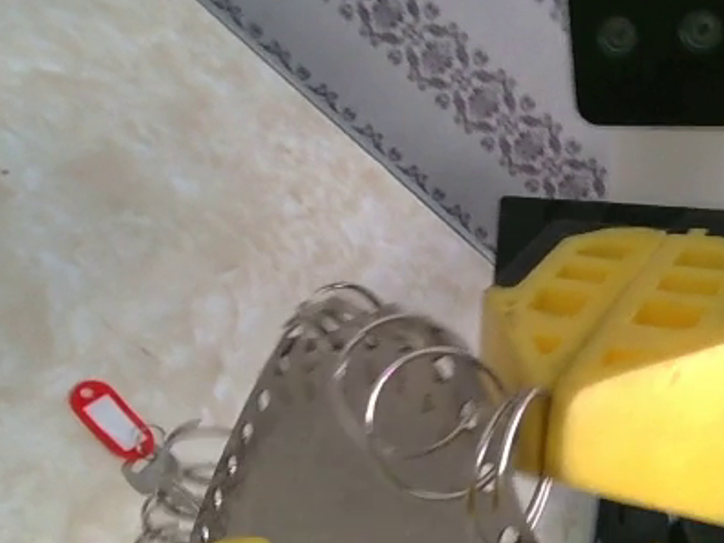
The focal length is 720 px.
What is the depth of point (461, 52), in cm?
65.7
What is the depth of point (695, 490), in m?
0.110
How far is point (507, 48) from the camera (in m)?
0.646
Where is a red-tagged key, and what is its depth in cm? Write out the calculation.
Pixel: (97, 404)
Endpoints: (77, 385), (147, 455)
Span in the image = sqrt((147 - 77)^2 + (455 - 385)^2) = 99 px
True span: about 4.9 cm
Distance from the camera = focal length * true span / span in the image = 720 * 4.9 / 99 = 35.6 cm
